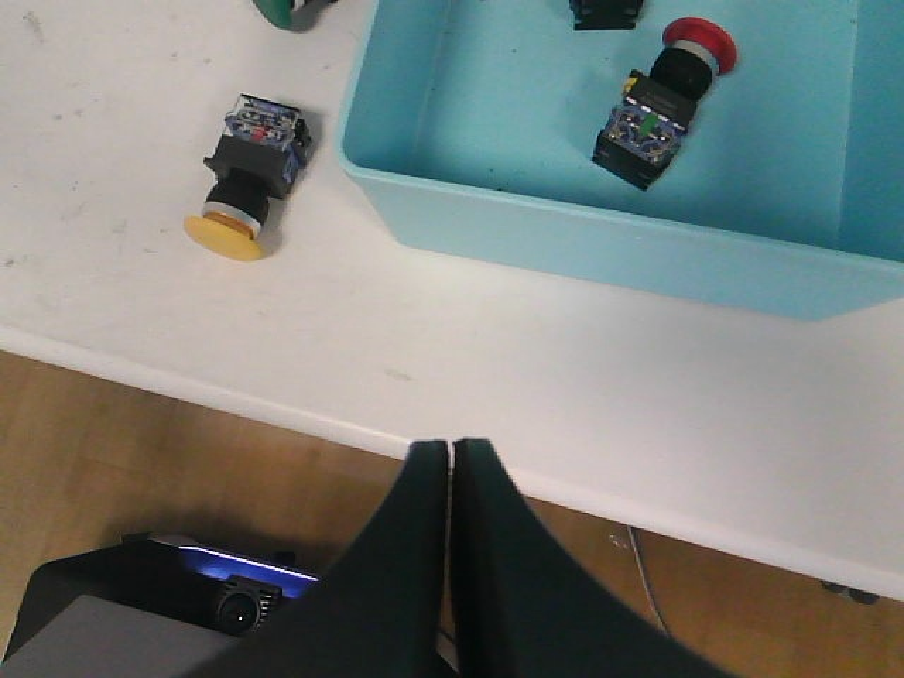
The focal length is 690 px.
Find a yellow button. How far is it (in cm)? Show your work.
Location: (212, 233)
Edges: (185, 220), (259, 258)
Size in the image = sqrt((259 - 185)^2 + (258 - 220)^2) = 83 px
Physical size: about 3.9 cm
Depth = focal length * physical size / size in the image = 690 * 3.9 / 83 = 32.4 cm
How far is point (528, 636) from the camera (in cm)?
6.2
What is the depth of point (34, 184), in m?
0.377
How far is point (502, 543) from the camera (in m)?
0.081
